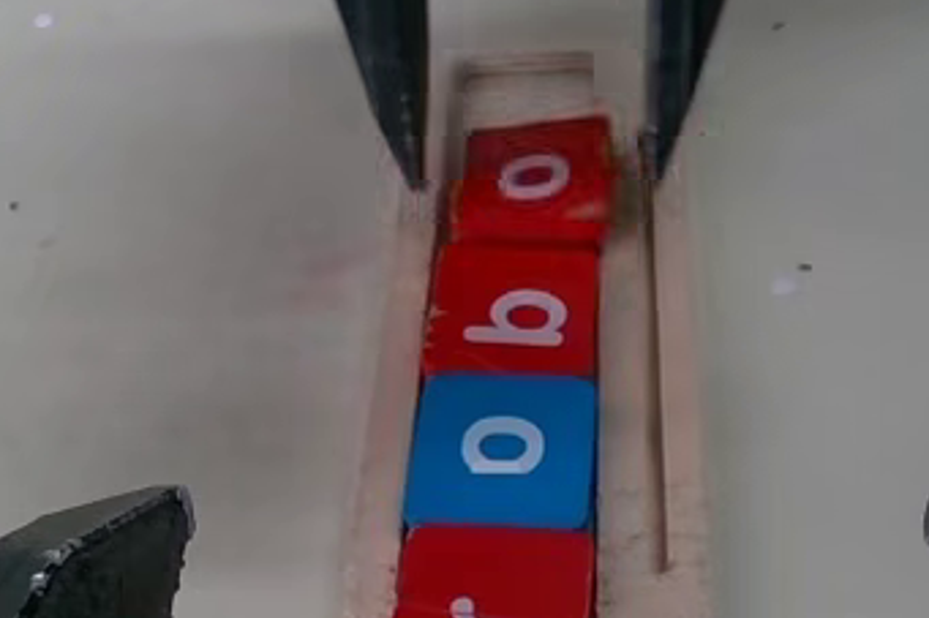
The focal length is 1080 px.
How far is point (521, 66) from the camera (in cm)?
23.7
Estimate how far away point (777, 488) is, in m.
0.179
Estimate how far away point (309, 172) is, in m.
0.231
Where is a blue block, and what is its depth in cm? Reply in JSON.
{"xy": [502, 456], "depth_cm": 17.5}
